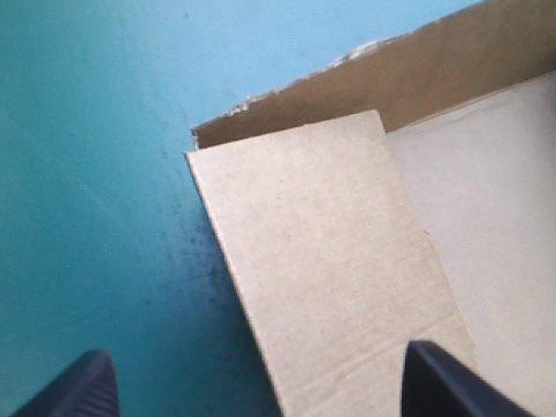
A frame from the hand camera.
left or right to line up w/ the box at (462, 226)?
right

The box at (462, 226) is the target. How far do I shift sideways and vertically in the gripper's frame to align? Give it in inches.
4.6 inches to the right, 1.4 inches down

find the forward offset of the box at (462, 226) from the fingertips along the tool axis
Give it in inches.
7.8 inches

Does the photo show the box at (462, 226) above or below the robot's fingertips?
above

